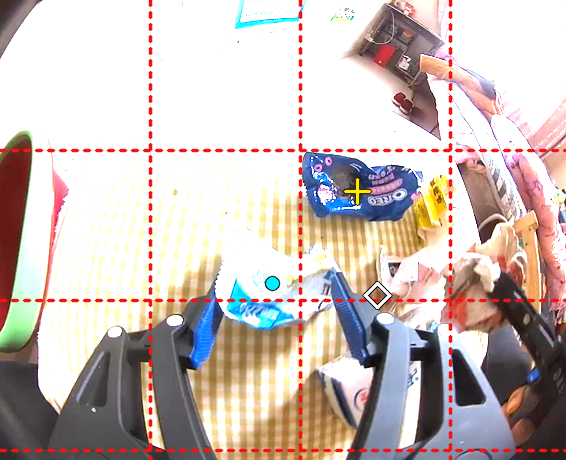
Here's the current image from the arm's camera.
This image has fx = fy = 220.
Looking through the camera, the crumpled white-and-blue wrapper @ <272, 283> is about 112 mm away.
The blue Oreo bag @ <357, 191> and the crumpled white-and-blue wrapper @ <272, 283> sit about 123 mm from each other.
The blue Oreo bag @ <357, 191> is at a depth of 189 mm.
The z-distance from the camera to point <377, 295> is 167 mm.
